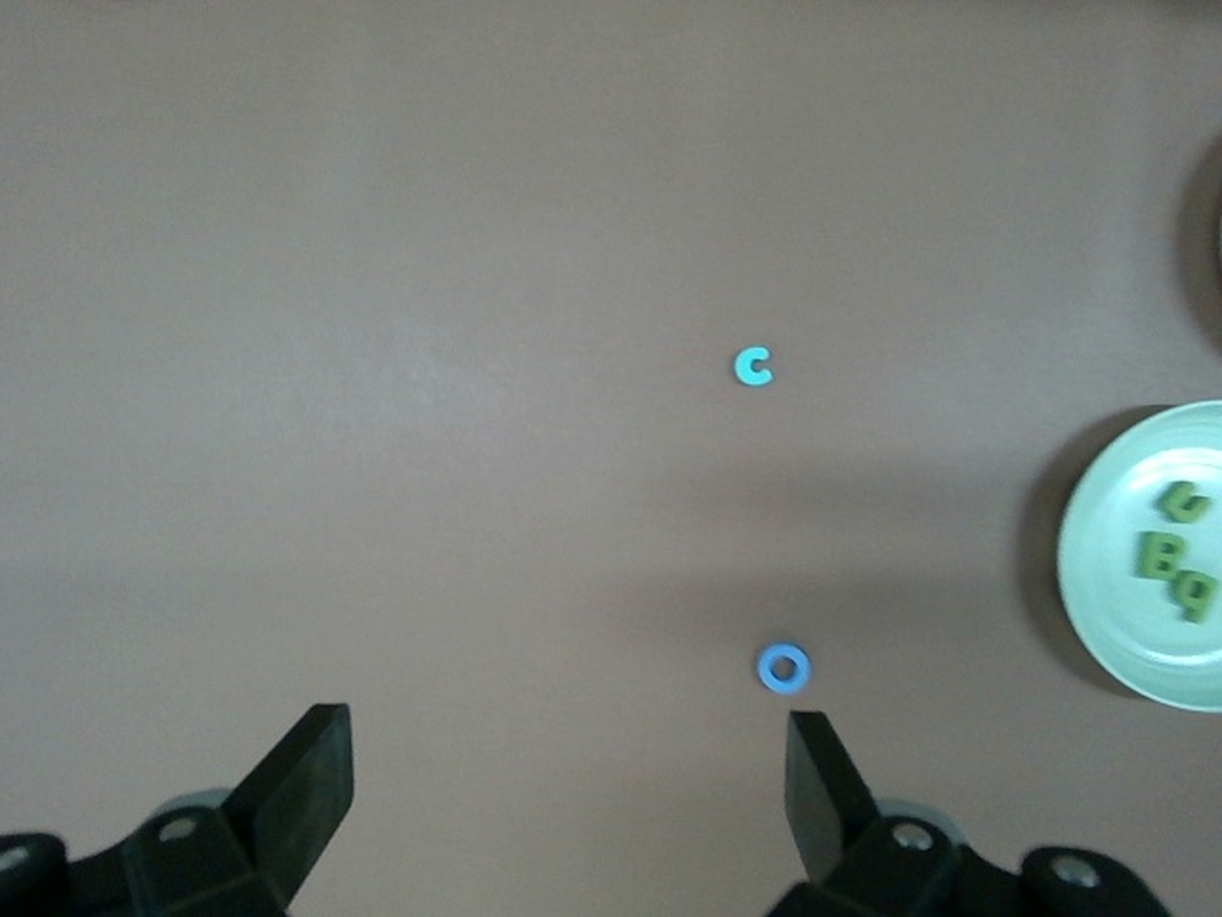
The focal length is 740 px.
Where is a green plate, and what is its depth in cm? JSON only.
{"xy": [1142, 619], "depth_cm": 48.6}
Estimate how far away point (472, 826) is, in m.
0.510
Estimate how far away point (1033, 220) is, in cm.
48.3
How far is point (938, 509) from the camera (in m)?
0.493
